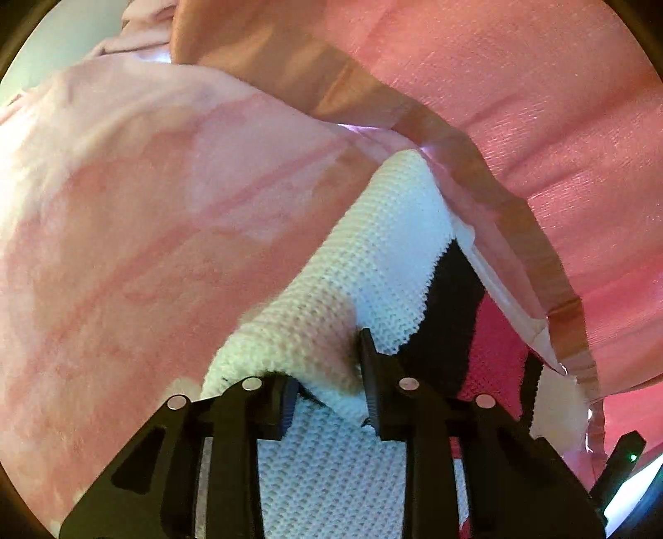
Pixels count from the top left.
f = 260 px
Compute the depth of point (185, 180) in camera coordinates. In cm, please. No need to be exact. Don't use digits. twelve centimetres
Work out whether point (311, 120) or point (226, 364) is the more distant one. point (311, 120)
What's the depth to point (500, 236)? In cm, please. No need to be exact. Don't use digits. twenty-seven centimetres
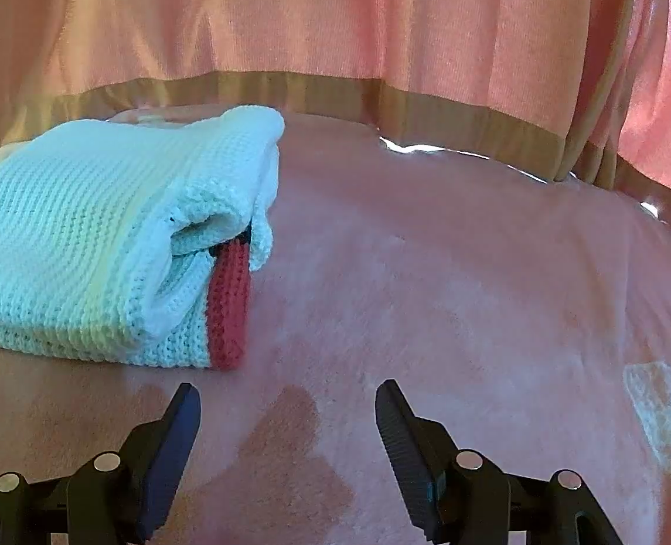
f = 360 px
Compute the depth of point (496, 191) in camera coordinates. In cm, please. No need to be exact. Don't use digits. thirty-eight centimetres
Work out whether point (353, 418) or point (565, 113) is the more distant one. point (565, 113)
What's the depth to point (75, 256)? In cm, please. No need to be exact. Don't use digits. fourteen centimetres
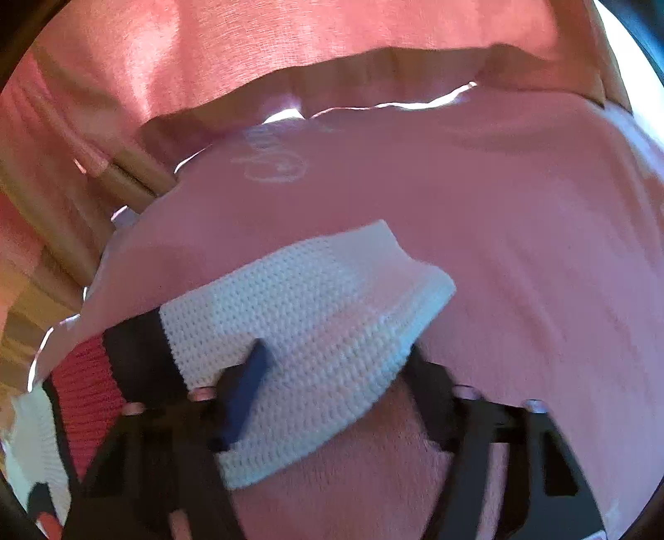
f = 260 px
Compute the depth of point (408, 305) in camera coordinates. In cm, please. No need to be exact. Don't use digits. eleven centimetres
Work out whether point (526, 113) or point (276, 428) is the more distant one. point (526, 113)
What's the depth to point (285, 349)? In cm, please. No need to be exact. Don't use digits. eleven centimetres
